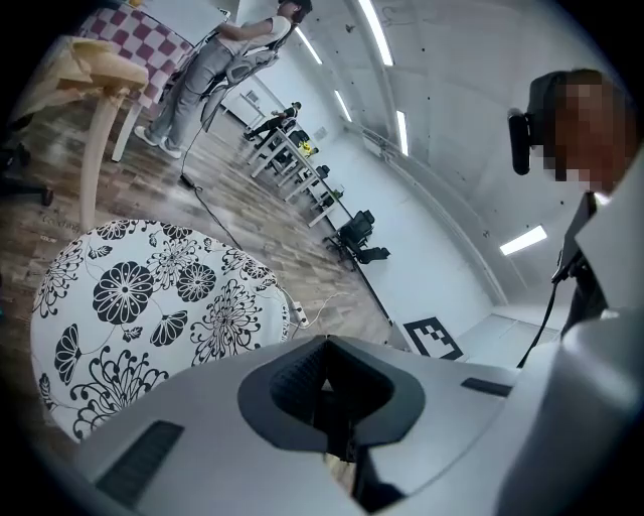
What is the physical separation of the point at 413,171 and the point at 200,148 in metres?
4.742

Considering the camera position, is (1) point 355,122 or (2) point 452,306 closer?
(2) point 452,306

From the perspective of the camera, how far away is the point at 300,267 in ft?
5.280

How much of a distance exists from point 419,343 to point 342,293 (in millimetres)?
2082

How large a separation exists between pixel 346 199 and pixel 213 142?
392.7 cm

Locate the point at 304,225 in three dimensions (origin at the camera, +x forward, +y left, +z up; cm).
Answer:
(263.9, 36.5, 62.3)

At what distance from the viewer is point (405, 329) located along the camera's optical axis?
131mm

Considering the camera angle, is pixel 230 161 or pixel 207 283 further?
pixel 230 161

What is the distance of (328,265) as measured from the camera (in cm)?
240.5

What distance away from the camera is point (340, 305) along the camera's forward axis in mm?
1865

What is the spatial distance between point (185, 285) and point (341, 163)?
606.5cm

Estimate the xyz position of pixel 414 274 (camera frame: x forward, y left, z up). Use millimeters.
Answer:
(3472, -2209, -351)

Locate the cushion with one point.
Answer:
(140, 312)

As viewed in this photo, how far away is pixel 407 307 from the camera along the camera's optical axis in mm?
3352

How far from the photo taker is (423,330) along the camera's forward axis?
13.1 centimetres

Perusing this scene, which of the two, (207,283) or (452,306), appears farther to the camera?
(452,306)

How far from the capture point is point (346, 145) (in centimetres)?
513.2

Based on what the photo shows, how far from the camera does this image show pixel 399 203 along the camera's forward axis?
4054mm
